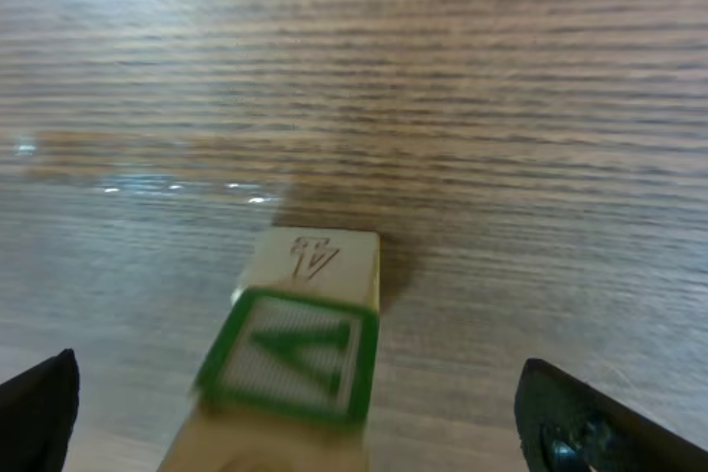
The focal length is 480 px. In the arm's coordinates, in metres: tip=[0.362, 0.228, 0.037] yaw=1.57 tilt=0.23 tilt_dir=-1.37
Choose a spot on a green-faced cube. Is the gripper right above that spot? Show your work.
Green-faced cube: at (288, 367)
Spot straight below the gripper: (333, 262)
Gap right in the picture ≈ -0.001 m
Gap up in the picture ≈ 0.009 m, ignoring height (the point only appears below the landing spot because of the viewpoint)
Picture right, in the arm's axes = (cos(yaw), sin(yaw)) = (cos(1.57), sin(1.57)) = (0.001, 1.000)
Picture up, in the arm's axes = (-sin(yaw), cos(yaw)) = (-1.000, 0.001)
Move = gap right * picture right + gap up * picture up = -0.001 * (0.001, 1.000) + 0.009 * (-1.000, 0.001) = (-0.009, -0.001) m
New position = tip + move = (0.362, 0.228) + (-0.009, -0.001) = (0.353, 0.227) m
Length of the move = sqrt((-0.009)^2 + (-0.001)^2) = 0.009 m
Lined up (within 0.02 m)? 0.009 < 0.02, so yes
